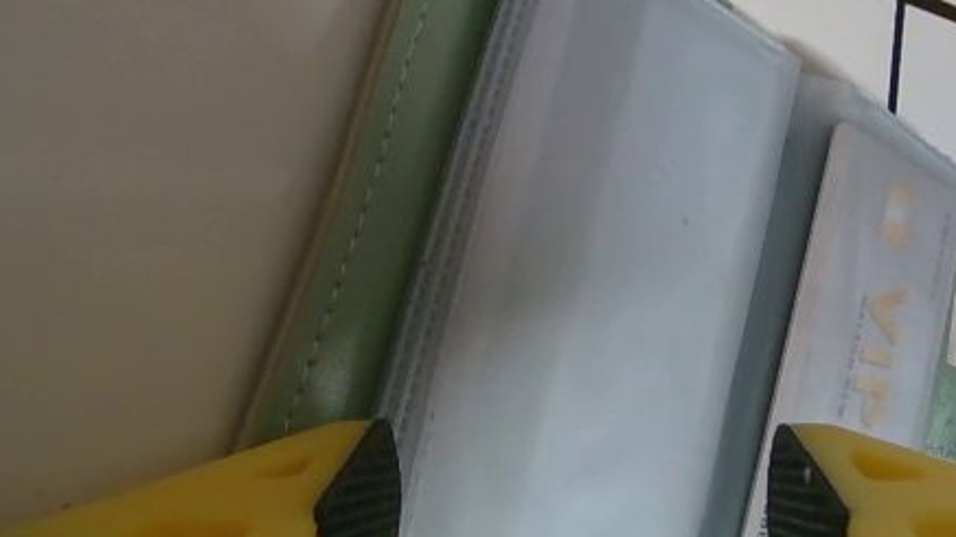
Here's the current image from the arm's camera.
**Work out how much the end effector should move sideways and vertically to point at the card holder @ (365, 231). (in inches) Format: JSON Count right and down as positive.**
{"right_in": -1.0, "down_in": -0.8}

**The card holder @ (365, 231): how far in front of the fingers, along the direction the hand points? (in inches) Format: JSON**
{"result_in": 0.6}

